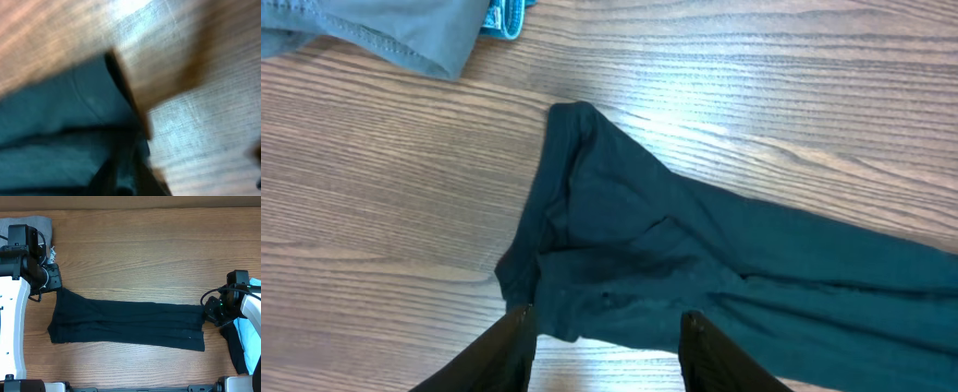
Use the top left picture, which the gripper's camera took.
The dark cloth seen at (26, 140), left of the hand or right of it? My answer: left.
How far ahead of your fingertips is the dark cloth seen at (26, 140), counting only the way the gripper faces? Use cm. About 5.0 centimetres, forward only.
